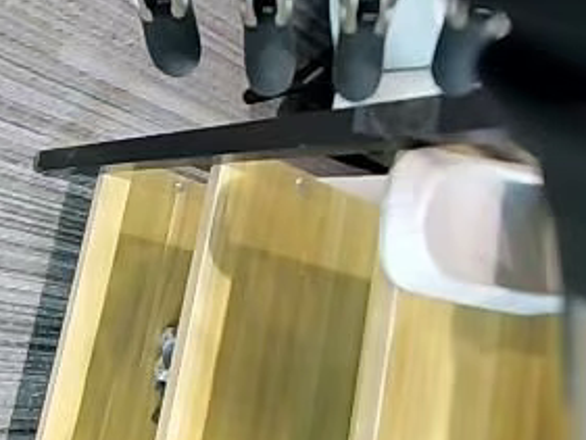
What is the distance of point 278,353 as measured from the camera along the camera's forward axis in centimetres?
53.2

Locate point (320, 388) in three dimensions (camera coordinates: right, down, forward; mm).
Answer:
(25, 147, 569)

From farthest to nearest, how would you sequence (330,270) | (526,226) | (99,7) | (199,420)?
(99,7) > (330,270) > (199,420) > (526,226)

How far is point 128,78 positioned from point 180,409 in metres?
0.408

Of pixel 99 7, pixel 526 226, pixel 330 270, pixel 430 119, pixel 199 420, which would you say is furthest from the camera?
pixel 99 7

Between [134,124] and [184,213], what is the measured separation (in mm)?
142

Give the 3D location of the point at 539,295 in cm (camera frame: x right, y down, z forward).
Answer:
(15.6, 4.8, 39.7)

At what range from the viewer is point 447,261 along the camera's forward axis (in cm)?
35.3

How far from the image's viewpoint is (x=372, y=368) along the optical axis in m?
0.366

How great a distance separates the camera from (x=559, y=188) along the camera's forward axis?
65 millimetres

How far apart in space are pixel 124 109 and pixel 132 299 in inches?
8.86

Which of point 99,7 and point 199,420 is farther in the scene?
point 99,7

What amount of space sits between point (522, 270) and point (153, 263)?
38.2 cm

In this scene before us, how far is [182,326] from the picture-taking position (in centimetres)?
49.0

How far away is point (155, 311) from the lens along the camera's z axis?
660 mm

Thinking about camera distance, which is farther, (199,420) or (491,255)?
(199,420)

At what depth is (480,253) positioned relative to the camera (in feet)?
1.243

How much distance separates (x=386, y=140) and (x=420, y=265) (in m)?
0.071

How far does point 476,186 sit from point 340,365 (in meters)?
0.271

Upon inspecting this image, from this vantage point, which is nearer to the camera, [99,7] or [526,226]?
[526,226]

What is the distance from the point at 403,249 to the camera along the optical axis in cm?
33.1

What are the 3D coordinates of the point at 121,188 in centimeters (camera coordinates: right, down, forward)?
(-16.3, -3.1, 64.3)

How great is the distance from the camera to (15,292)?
675 mm
